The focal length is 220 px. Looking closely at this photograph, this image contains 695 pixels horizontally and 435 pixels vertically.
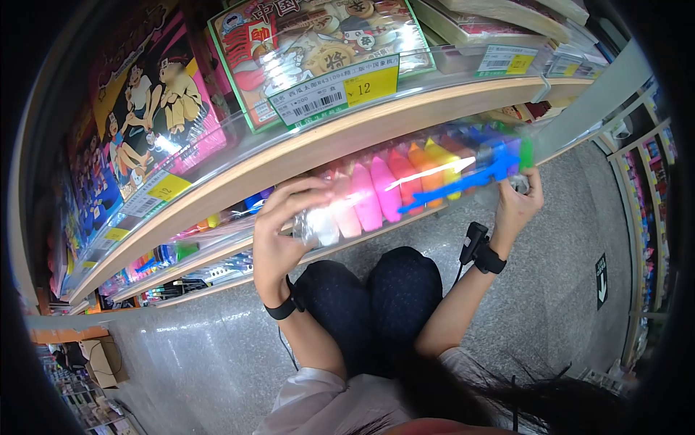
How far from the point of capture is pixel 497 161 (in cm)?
18.7

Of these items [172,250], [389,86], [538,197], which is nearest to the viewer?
[389,86]

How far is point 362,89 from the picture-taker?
0.408ft

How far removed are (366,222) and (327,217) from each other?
1.45 inches

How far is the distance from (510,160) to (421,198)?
11.9 cm

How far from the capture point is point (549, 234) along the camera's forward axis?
60.5cm

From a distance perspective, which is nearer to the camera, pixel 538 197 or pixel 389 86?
pixel 389 86

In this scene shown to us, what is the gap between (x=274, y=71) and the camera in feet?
0.37

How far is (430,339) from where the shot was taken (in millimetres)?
298

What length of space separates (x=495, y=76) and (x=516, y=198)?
0.17 metres

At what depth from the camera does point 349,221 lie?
213mm

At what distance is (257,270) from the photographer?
233 millimetres

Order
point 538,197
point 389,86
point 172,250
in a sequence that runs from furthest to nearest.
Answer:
point 172,250
point 538,197
point 389,86

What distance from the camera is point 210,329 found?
69.1cm

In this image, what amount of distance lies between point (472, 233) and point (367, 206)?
220mm

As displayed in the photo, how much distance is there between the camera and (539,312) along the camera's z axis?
57.0cm

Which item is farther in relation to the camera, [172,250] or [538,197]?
[172,250]

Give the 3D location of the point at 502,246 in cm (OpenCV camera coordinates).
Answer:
(22.1, 4.5, 25.3)

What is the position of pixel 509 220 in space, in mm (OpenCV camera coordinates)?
(220, 8, 238)

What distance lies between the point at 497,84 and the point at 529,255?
77.3cm

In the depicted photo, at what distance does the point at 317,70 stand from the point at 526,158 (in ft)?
0.79

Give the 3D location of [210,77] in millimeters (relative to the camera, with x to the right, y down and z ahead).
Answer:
(-99, -100, 117)
